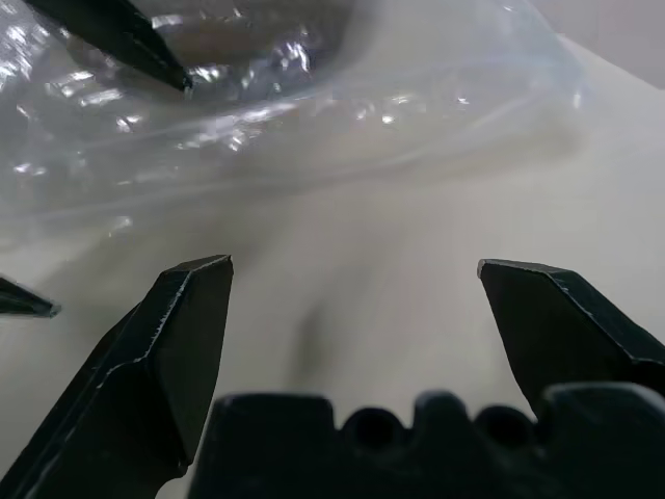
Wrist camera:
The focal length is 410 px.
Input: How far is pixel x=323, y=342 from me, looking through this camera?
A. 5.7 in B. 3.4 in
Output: A
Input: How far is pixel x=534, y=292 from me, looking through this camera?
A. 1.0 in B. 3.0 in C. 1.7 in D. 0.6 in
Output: B
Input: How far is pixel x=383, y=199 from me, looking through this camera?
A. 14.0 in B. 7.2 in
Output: B
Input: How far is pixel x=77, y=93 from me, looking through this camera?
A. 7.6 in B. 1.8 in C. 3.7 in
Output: A
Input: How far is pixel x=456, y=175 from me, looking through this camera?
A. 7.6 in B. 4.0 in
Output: A
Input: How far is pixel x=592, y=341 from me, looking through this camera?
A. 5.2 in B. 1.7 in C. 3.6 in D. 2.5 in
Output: D
